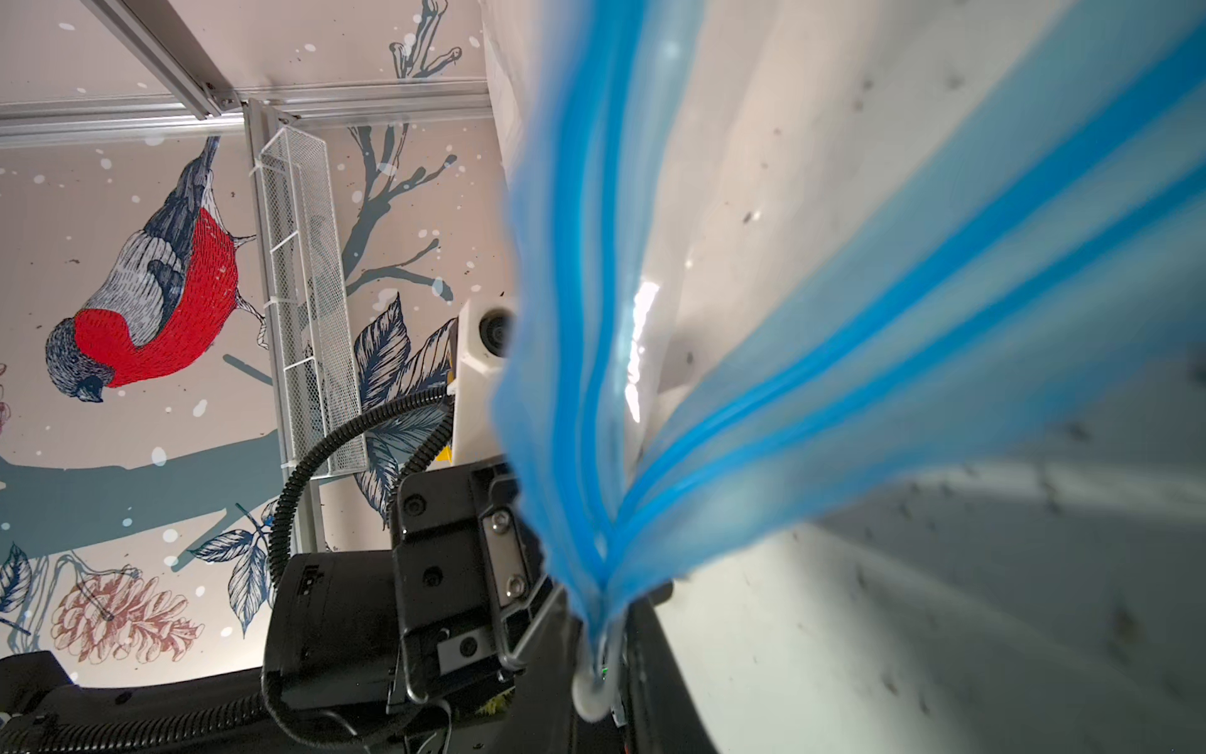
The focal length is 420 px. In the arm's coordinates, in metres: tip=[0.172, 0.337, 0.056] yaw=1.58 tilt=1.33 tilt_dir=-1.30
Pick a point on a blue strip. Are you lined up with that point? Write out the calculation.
Blue strip: at (1027, 197)
Going straight down, the gripper lands at: (785, 561)
Error right in the picture ≈ 0.005 m
Error up in the picture ≈ 0.085 m
Picture right, in the arm's axes = (cos(yaw), sin(yaw)) = (cos(1.58), sin(1.58)) = (-0.009, 1.000)
Picture up, in the arm's axes = (-sin(yaw), cos(yaw)) = (-1.000, -0.009)
Move = error right · picture right + error up · picture up = 0.005 · (-0.009, 1.000) + 0.085 · (-1.000, -0.009) = (-0.085, 0.004) m
Goal = tip + move = (0.172, 0.337) + (-0.085, 0.004) = (0.087, 0.341) m
Length of the move = √((-0.085)² + 0.004²) = 0.085 m
Lined up (within 0.02 m)? 0.085 ≥ 0.02, so no
